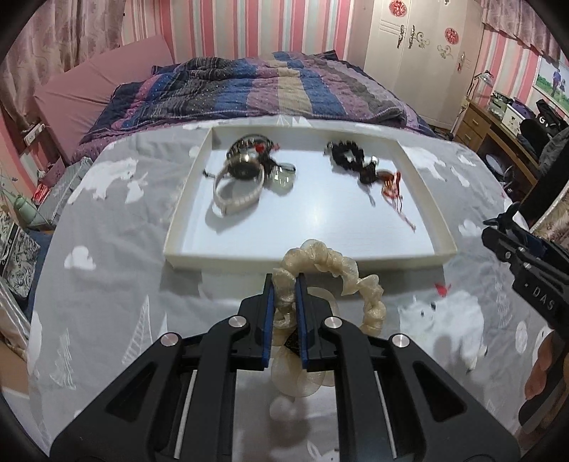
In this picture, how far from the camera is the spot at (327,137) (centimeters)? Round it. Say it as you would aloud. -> Thirty-four centimetres
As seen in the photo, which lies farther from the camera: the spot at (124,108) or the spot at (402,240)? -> The spot at (124,108)
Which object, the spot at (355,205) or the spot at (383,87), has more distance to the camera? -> The spot at (383,87)
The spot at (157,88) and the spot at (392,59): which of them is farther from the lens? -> The spot at (392,59)
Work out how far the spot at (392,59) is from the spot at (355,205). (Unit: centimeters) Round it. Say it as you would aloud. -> Two hundred forty-four centimetres
